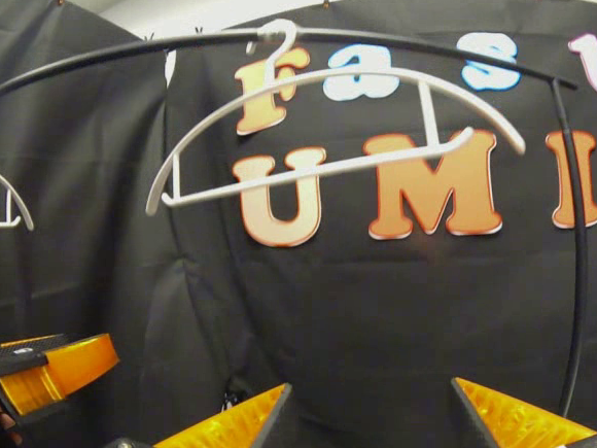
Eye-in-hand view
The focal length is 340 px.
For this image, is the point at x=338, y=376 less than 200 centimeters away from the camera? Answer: yep
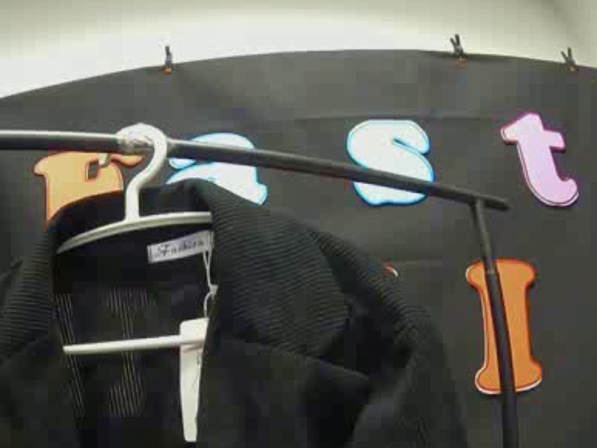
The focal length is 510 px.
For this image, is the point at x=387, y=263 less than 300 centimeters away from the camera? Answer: yep
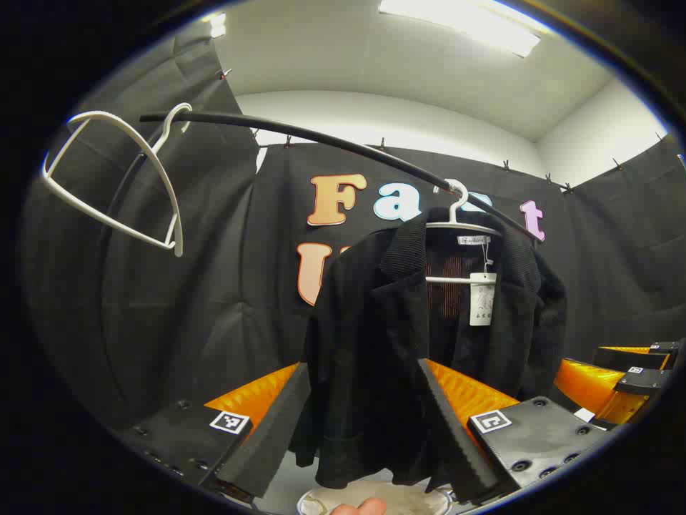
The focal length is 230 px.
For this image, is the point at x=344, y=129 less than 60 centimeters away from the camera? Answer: nope
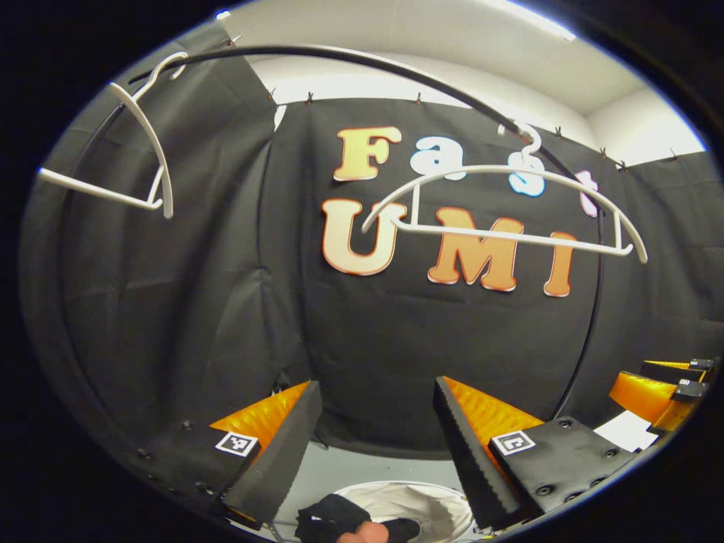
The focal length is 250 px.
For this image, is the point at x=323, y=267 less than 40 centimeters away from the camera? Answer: nope
